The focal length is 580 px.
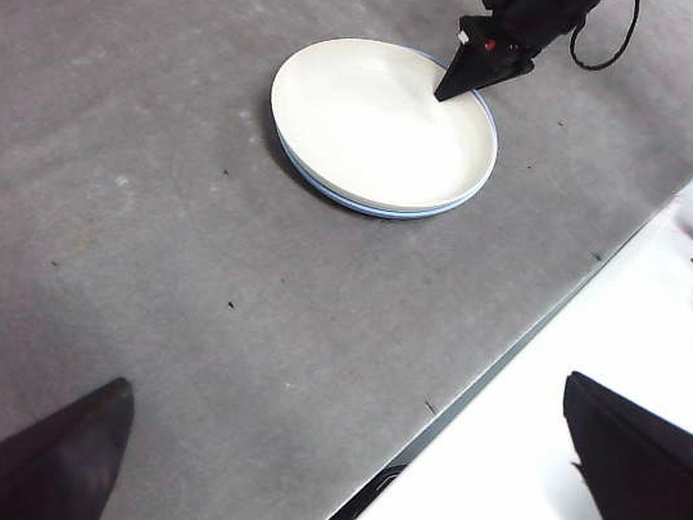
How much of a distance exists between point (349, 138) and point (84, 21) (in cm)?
27.1

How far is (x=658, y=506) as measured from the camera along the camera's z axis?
0.295 ft

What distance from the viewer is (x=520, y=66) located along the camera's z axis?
1.749 feet

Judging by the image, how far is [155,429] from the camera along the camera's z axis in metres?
0.367

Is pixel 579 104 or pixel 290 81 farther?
pixel 579 104

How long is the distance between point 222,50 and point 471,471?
16.90 inches

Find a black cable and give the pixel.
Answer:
[630,31]

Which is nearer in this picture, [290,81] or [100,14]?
[290,81]

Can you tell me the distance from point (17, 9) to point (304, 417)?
45.2 centimetres

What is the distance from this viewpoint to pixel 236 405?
0.385 meters

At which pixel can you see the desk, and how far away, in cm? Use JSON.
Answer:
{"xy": [125, 200], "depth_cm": 44.8}

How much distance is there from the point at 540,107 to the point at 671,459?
575 millimetres

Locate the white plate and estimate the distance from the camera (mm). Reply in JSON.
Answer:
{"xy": [372, 121], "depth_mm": 532}

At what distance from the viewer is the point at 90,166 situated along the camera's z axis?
0.458 m

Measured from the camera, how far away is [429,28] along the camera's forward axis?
2.100ft

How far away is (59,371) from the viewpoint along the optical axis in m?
0.374

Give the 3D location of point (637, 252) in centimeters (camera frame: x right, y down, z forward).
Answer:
(26.0, -0.7, 52.2)

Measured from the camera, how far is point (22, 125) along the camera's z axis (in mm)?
466

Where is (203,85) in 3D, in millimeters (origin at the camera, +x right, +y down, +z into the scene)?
(-129, -158, 527)

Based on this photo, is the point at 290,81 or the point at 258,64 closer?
the point at 290,81
